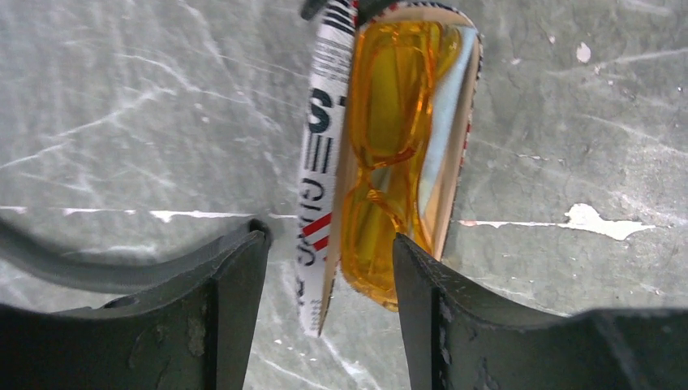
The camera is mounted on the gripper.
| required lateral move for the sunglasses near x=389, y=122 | Right. |
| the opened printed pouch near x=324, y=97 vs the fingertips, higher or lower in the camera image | Higher. |
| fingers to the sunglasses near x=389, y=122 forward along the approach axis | 7 centimetres. |
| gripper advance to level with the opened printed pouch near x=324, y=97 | 3 centimetres. |
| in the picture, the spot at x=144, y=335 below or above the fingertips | Below. |
